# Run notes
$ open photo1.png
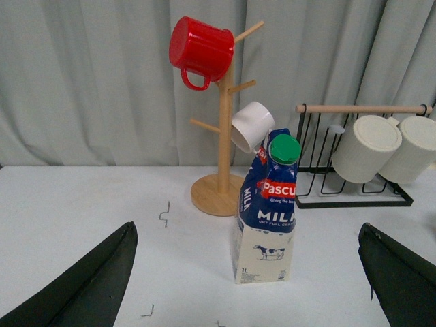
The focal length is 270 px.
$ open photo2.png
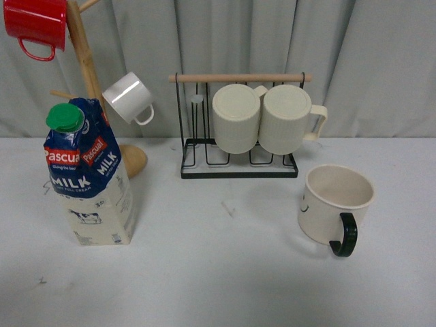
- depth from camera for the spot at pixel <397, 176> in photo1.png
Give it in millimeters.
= 479
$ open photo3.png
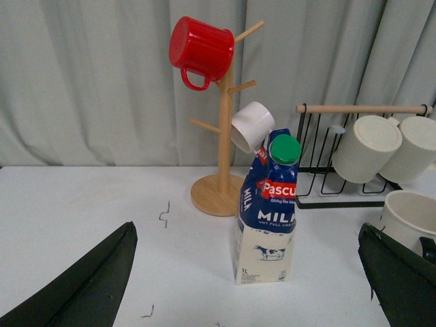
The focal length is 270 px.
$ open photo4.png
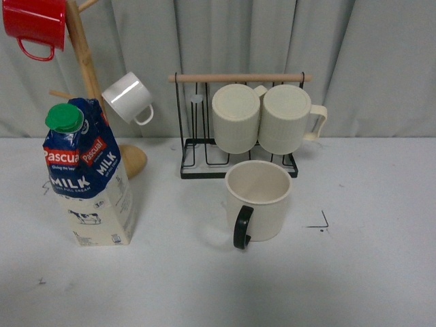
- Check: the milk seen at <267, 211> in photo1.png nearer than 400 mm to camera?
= Yes
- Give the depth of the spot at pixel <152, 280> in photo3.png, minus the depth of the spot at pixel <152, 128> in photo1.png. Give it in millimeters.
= -183
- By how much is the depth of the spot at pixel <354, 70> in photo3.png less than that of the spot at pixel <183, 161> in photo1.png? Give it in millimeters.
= 102
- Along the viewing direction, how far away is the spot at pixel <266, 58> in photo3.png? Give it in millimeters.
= 476
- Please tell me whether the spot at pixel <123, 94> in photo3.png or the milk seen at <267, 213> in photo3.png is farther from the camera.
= spot at pixel <123, 94> in photo3.png
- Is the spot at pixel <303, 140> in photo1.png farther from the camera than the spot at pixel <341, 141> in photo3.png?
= Yes
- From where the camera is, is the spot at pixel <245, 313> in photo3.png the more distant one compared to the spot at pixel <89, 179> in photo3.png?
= No
